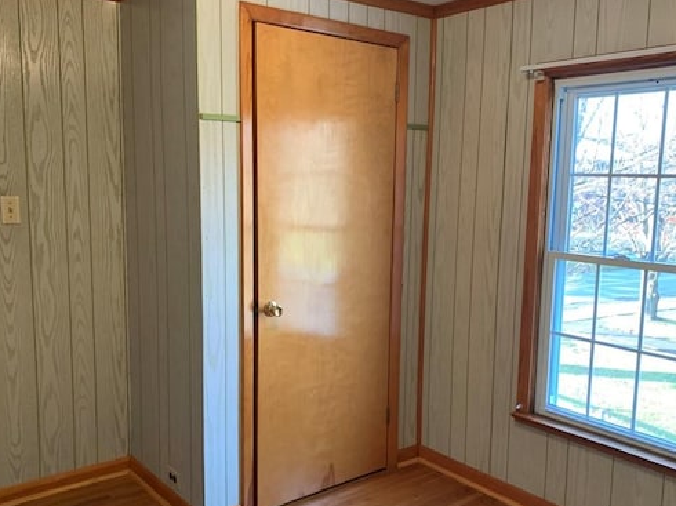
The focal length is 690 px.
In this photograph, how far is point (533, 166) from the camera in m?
2.87

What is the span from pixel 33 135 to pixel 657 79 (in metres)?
2.48

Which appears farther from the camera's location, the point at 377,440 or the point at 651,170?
the point at 377,440

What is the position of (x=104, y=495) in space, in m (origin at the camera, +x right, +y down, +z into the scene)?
(-1.06, 1.10, 3.12)

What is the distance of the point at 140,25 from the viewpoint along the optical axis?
116 inches

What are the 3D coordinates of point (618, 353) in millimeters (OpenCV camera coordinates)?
(1098, 394, 2664)

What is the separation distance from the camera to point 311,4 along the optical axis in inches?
113

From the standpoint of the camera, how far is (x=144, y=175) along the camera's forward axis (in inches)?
119

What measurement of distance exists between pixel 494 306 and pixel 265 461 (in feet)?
3.97

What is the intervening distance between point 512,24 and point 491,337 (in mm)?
1352

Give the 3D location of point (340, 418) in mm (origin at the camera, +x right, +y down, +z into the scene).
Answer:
(10, 767, 3177)

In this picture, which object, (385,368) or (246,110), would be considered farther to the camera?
(385,368)

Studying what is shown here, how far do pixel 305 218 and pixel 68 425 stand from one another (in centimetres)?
147

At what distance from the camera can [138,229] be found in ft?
10.2

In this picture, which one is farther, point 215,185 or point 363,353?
point 363,353

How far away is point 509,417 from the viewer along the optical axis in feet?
9.98

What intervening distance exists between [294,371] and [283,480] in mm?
484

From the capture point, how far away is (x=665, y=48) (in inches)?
94.0

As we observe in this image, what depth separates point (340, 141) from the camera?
9.90 feet

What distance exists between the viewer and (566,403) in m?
2.89

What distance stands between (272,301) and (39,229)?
1068 mm
